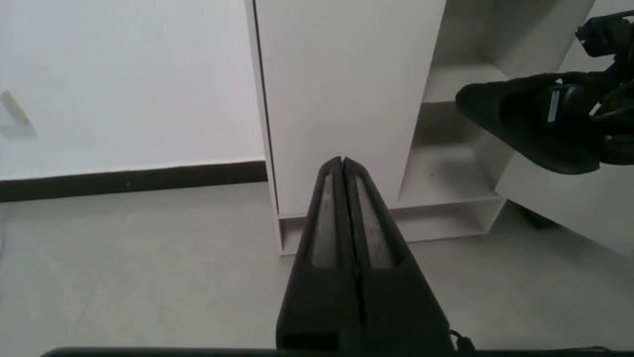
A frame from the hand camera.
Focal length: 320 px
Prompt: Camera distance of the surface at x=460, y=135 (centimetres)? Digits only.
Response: 70.6

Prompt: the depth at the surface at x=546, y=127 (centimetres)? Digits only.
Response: 30.8

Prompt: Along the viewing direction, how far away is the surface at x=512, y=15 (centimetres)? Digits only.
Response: 53.1

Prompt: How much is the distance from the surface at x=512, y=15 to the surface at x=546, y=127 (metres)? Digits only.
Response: 0.331

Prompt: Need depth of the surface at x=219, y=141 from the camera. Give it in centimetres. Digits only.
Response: 67.7

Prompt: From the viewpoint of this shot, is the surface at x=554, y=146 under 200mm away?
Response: no

